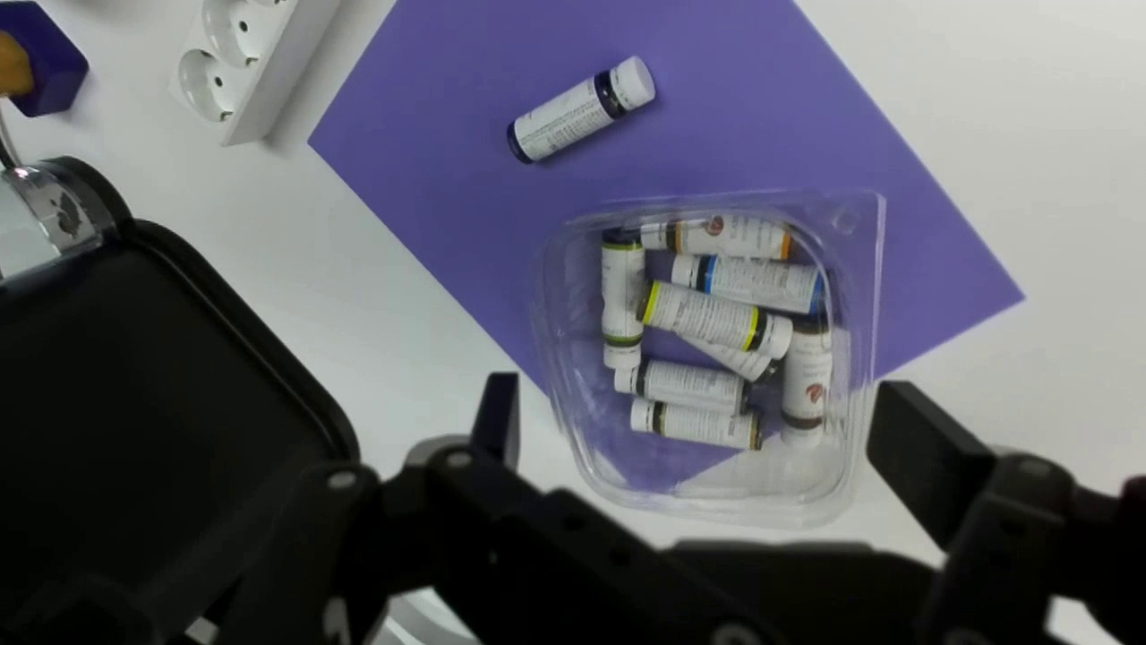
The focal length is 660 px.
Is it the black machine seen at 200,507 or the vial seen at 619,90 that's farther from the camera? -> Probably the black machine.
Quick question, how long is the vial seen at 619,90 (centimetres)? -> It comes to about 8.0 centimetres.
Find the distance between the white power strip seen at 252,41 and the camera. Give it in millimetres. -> Looks like 369 millimetres.
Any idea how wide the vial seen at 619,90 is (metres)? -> I'd put it at 0.023 metres.
